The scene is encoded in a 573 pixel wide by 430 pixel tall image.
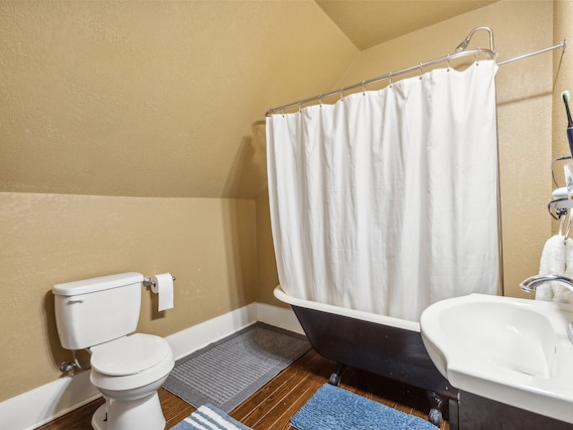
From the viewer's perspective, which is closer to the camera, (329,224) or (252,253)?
(329,224)

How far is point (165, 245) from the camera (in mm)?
2184

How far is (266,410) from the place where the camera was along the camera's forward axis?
164cm

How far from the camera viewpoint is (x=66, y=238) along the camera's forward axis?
1679 mm

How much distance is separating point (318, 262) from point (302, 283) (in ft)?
0.73

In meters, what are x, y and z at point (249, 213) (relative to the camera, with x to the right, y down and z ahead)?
(-0.38, -0.01, 2.86)

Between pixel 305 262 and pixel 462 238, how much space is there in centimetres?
95

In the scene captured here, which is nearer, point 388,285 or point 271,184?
point 388,285

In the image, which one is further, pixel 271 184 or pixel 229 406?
pixel 271 184

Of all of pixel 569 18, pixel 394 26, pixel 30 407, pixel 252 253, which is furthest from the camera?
pixel 252 253

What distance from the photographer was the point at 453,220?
1455 mm

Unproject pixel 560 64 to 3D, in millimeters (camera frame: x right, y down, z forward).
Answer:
(1367, -749, 1455)

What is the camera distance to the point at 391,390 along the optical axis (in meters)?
1.78

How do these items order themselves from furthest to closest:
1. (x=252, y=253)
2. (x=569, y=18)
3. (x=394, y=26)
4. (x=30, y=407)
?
(x=252, y=253) → (x=394, y=26) → (x=30, y=407) → (x=569, y=18)

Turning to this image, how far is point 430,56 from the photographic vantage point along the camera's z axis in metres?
2.03

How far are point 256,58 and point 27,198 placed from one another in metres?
1.54

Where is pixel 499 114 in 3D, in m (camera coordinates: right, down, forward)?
(1.32, -0.62, 1.80)

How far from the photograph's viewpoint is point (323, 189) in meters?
1.85

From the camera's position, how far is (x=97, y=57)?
4.31ft

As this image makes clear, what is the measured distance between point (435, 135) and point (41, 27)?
71.8 inches

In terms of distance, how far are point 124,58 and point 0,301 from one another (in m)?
1.40

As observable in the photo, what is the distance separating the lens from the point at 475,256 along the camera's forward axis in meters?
1.42

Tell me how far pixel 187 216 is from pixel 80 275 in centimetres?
84
